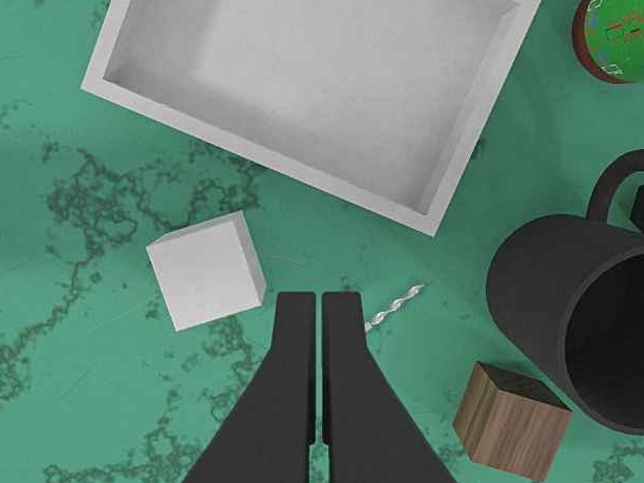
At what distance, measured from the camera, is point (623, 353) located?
311mm

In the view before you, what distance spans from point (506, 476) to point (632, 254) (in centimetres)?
17.7

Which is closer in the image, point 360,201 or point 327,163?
point 360,201

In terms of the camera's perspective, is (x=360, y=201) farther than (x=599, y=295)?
No

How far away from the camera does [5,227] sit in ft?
1.055

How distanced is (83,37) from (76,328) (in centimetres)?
15.3

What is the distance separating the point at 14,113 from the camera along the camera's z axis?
312 millimetres

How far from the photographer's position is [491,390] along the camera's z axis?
0.310m

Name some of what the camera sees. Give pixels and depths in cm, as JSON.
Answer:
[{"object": "cube", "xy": [208, 270], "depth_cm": 28.5}, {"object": "tray", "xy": [320, 66], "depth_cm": 31.0}, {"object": "mug", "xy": [620, 312], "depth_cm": 33.4}]

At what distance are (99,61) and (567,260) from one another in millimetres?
228

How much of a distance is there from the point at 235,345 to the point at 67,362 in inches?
3.64

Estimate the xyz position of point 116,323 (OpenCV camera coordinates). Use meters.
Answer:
(-0.112, 0.045, 0.332)

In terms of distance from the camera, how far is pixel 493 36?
310 millimetres

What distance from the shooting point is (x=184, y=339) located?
335 millimetres

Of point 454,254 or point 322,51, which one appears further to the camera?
point 454,254

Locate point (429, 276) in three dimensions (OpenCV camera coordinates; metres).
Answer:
(0.059, 0.019, 0.333)

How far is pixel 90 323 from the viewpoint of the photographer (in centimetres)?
33.2

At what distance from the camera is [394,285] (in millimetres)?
333
